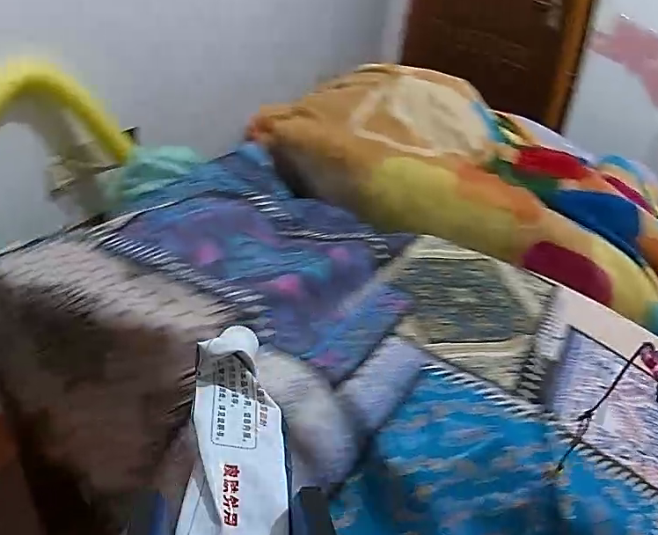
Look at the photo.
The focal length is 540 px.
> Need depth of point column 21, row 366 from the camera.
The depth is 0.423m.
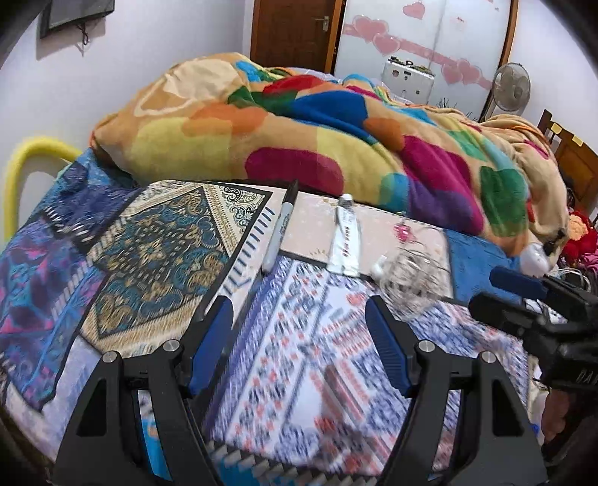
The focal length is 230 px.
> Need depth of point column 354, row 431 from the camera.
The depth is 0.121m.
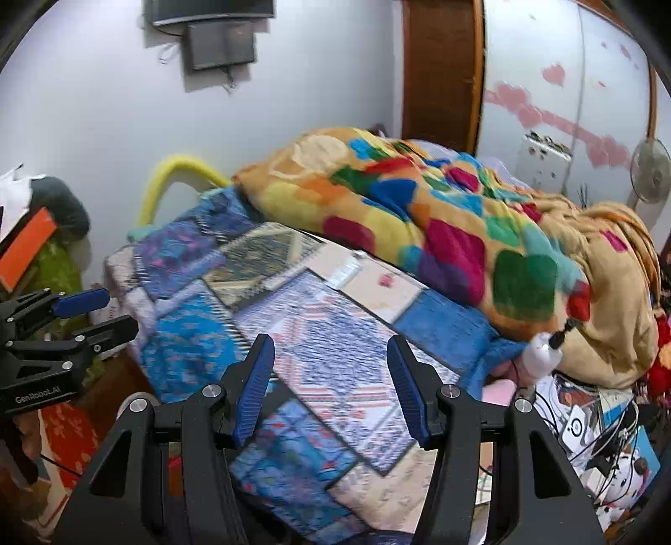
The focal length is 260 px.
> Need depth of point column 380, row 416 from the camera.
The depth is 0.283m.
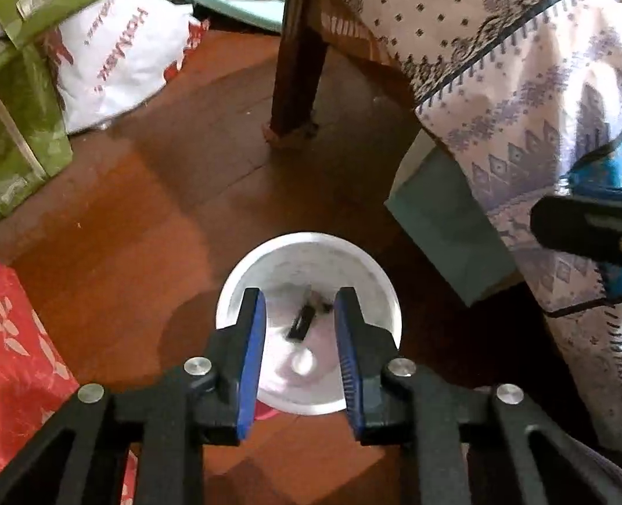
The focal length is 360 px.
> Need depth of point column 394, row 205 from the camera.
The depth is 0.609m.
